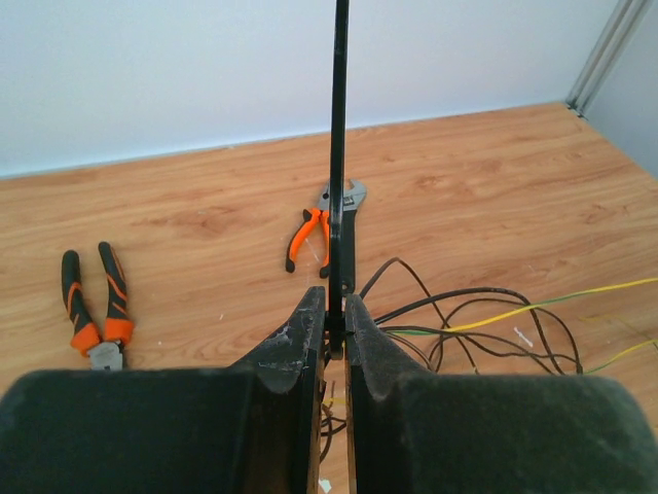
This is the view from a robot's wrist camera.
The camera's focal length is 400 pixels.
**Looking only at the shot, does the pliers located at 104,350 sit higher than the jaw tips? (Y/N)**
N.

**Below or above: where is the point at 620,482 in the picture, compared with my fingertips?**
In the picture, the point at 620,482 is below the fingertips.

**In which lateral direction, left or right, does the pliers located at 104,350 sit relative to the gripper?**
I'm going with left.

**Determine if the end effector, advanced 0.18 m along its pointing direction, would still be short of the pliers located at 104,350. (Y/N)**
N

